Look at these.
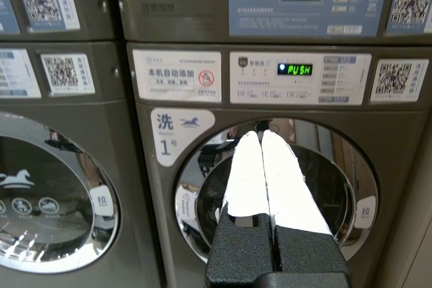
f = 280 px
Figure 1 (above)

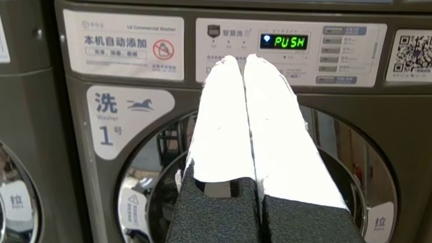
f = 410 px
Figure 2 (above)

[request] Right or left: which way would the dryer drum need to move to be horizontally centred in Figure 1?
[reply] Left.
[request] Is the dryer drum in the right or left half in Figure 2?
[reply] Right.
